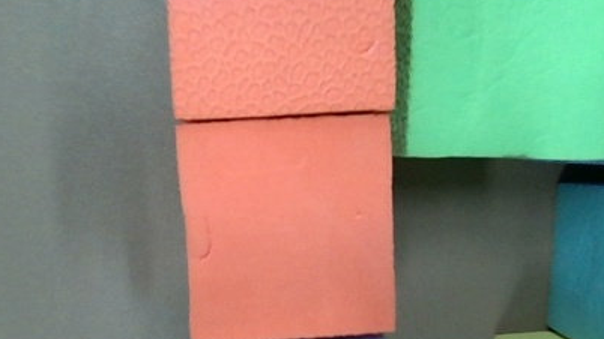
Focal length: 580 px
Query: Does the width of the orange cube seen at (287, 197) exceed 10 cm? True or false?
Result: False
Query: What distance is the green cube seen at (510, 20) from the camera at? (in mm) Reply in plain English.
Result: From the viewpoint of this photo, the green cube seen at (510, 20) is 155 mm away.
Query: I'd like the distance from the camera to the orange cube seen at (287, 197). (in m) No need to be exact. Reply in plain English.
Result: The camera sees the orange cube seen at (287, 197) at a depth of 0.16 m.
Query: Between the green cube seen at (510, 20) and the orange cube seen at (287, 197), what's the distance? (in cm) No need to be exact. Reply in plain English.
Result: Measured in 3D, the distance from the green cube seen at (510, 20) to the orange cube seen at (287, 197) is 8 cm.
